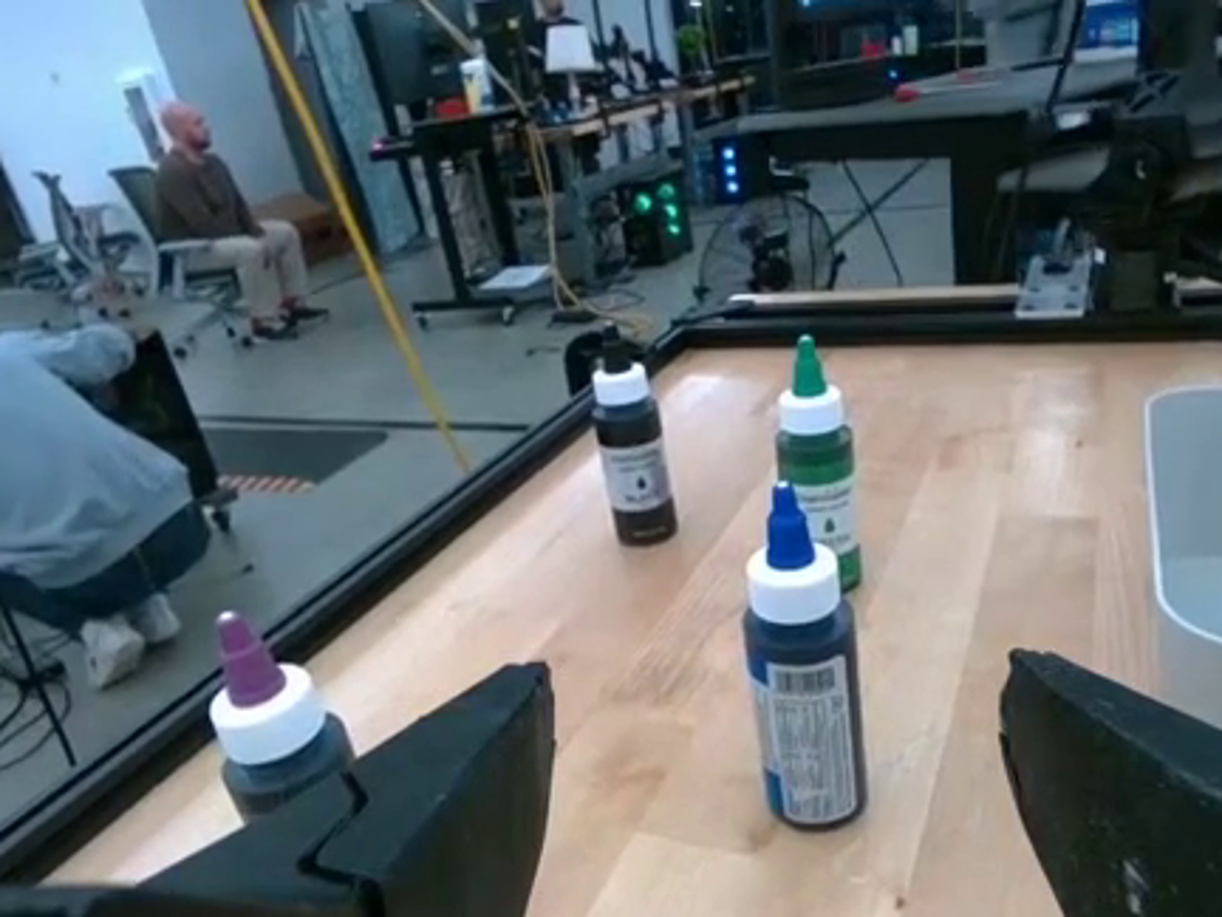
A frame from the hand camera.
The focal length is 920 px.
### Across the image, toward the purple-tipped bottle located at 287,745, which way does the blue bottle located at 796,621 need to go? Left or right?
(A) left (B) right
A

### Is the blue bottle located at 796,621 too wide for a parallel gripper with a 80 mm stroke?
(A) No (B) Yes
A

